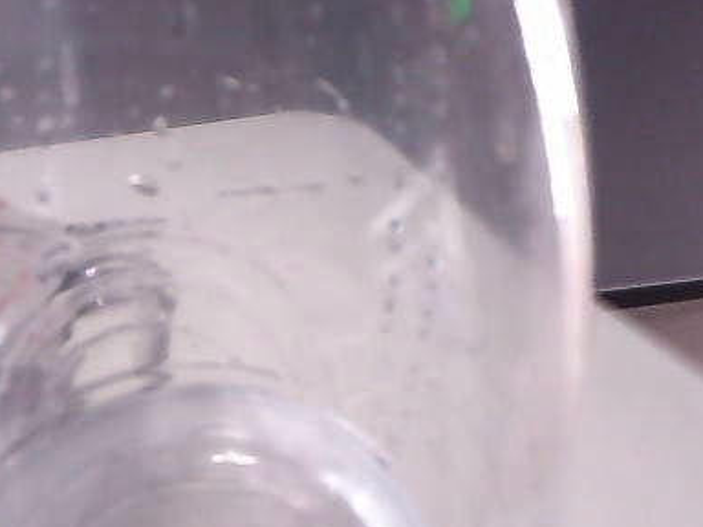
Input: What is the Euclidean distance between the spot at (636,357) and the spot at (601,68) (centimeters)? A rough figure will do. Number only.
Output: 111
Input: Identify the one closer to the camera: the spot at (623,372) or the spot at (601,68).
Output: spot at (623,372)
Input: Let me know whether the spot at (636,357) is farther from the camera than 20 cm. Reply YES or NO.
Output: YES.
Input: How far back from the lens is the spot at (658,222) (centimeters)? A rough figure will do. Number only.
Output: 169
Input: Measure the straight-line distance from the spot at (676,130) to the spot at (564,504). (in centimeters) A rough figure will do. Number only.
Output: 138
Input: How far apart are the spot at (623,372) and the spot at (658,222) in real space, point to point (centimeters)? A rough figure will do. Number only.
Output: 138
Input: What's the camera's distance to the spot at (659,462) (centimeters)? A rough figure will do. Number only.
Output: 34
